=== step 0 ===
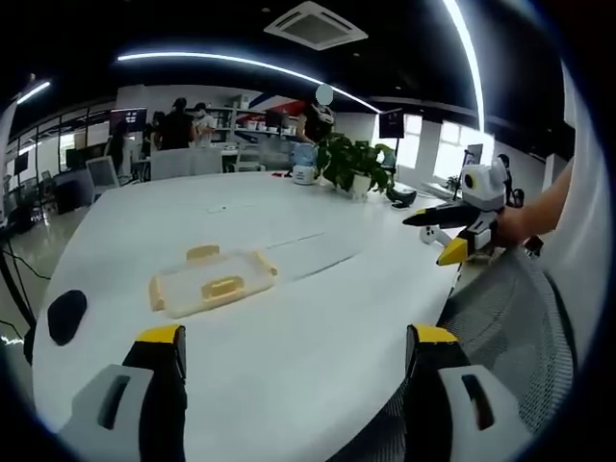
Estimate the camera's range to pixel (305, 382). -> 16.8cm
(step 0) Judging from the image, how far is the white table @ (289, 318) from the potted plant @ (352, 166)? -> 70.5cm
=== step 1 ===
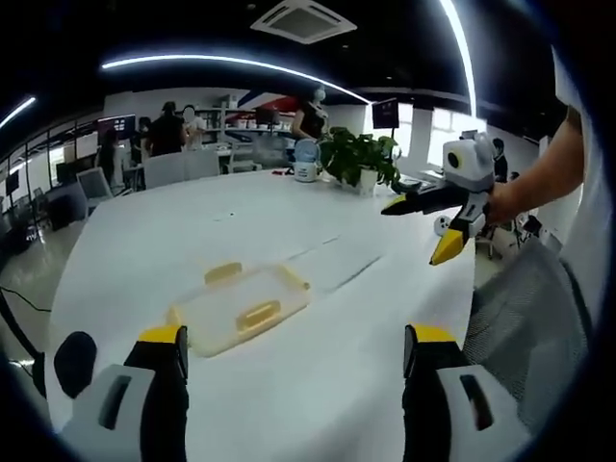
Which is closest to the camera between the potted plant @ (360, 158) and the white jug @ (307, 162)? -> The potted plant
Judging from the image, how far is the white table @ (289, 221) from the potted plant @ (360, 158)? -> 44.7cm
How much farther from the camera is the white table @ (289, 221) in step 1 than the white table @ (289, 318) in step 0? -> 27.1cm
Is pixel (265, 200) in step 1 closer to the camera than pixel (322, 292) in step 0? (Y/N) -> N
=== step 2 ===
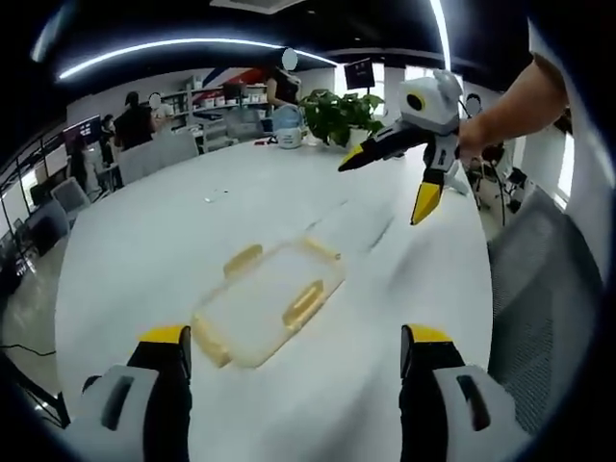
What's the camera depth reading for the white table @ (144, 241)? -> 31.3cm
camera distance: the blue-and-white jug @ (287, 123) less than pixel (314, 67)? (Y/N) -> Y
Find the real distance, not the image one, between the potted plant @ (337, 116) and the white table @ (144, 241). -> 73.5cm
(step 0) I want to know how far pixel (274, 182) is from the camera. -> 99.4cm
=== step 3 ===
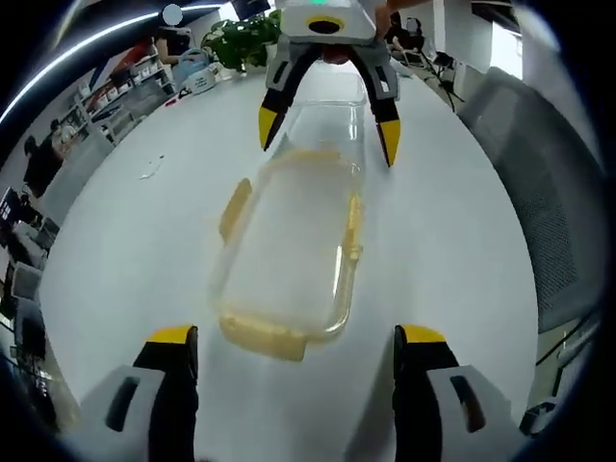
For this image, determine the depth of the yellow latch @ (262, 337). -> 12.5cm
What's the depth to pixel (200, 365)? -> 12.1cm
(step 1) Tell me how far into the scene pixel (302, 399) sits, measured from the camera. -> 14.7cm
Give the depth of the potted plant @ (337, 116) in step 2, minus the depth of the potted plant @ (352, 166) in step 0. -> -11.8cm
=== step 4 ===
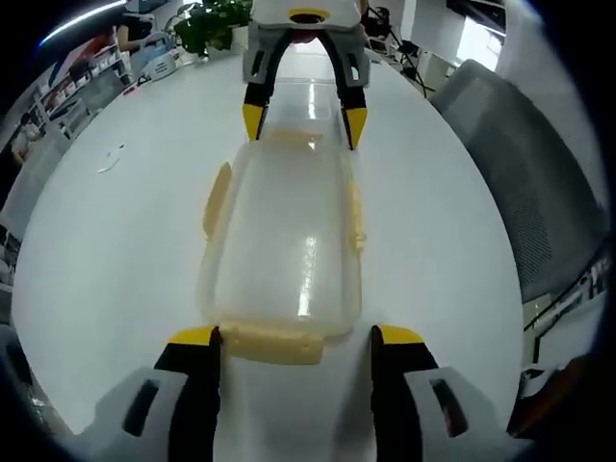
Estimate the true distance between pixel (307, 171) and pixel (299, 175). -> 0.9cm
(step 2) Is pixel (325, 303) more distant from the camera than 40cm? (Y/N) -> N
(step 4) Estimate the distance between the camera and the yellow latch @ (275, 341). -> 10.4cm
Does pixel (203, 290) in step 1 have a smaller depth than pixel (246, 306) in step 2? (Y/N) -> N
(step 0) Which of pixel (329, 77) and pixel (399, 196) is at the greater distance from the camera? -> Pixel (329, 77)
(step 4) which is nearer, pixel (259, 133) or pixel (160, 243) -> Pixel (160, 243)
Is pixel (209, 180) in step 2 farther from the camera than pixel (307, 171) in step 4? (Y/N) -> Y
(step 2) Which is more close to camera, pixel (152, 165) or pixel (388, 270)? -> Pixel (388, 270)
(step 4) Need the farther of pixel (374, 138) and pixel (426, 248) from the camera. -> Pixel (374, 138)
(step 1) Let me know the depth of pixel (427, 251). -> 43.1cm
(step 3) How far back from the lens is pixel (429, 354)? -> 6.7cm
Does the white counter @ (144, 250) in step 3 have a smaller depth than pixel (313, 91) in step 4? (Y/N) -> Y
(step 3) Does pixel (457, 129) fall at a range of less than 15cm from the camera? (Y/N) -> N
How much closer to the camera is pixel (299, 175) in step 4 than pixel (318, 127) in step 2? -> 59.6cm
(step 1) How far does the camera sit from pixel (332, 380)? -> 16.8cm
